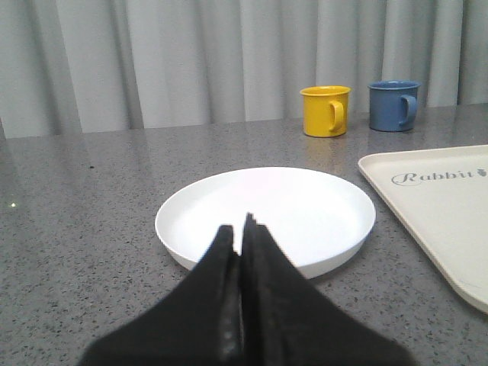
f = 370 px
Turning the camera which way, left or right, would fail to move the tray located at (x=435, y=188) toward the centre of the frame?
left
Panning which way, right or left, would bring the blue mug located at (x=392, y=97) through the centre of the view before it exits?
right
Suppose the planner mirrors the frame horizontally. Which side, right or left, holds the tray located at (x=435, y=188)?
left
